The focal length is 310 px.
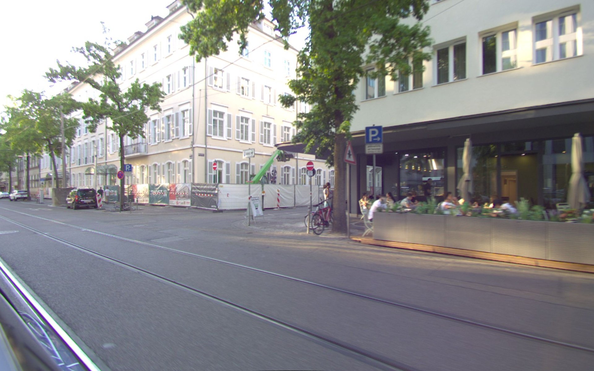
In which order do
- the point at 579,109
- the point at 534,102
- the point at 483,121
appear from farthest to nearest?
the point at 534,102
the point at 483,121
the point at 579,109

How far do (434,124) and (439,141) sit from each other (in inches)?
98.1

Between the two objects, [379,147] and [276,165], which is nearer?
[379,147]

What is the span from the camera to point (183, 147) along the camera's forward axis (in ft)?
83.4

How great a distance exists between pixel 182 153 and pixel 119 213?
22.1 feet

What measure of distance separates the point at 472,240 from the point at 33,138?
40.7 metres

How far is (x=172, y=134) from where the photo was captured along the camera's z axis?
87.5ft

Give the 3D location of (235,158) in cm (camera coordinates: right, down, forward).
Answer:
(-501, -222, 2712)

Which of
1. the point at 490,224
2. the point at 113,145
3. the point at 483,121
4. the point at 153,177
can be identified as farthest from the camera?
the point at 113,145

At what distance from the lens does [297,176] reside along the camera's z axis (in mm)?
33285

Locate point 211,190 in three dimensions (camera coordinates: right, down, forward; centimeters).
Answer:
(-568, 39, 2168)

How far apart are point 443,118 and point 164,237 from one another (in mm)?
11324

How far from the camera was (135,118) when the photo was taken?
21.7 metres

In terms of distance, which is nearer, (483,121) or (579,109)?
(579,109)

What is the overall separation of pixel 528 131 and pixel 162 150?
2644 cm

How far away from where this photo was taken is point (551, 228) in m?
6.11

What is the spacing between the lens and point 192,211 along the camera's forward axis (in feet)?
75.8

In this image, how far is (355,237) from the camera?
10.00 metres

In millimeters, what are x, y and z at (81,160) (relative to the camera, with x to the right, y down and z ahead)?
(-29568, -3227, 43364)

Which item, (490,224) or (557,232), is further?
(490,224)

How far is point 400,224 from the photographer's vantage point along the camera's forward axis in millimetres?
8099

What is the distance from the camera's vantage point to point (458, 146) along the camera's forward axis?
12.1 m

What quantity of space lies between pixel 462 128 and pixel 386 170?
1182cm
